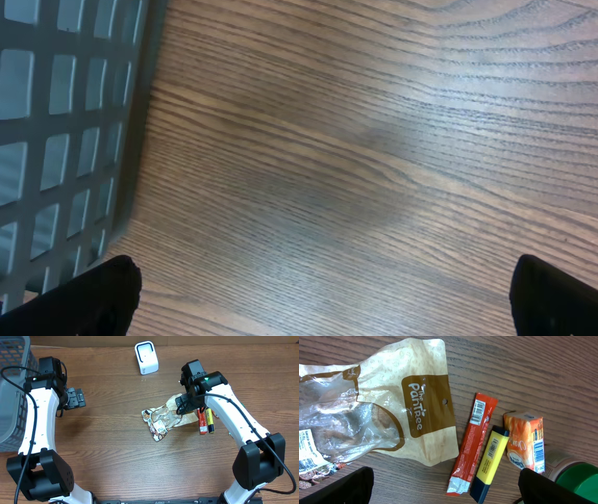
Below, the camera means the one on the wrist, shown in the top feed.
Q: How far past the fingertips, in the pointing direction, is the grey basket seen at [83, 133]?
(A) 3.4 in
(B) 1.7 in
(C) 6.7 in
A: A
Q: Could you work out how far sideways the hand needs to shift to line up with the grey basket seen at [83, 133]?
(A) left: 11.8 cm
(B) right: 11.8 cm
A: A
